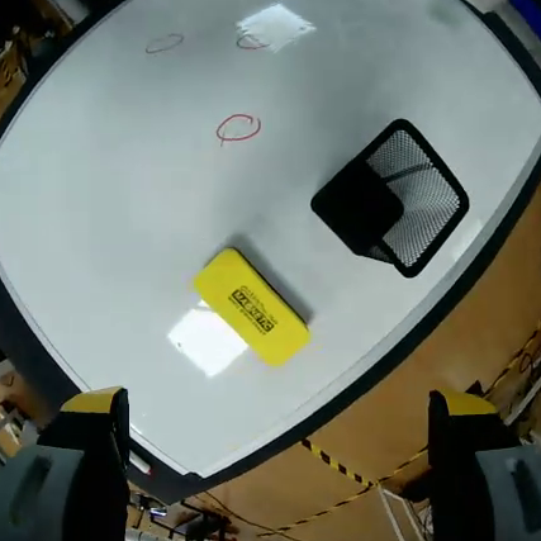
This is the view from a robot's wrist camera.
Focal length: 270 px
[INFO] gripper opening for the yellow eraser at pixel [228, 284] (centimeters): 4.9
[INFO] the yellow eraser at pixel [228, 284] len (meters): 0.109
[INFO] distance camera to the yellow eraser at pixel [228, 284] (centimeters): 22.2
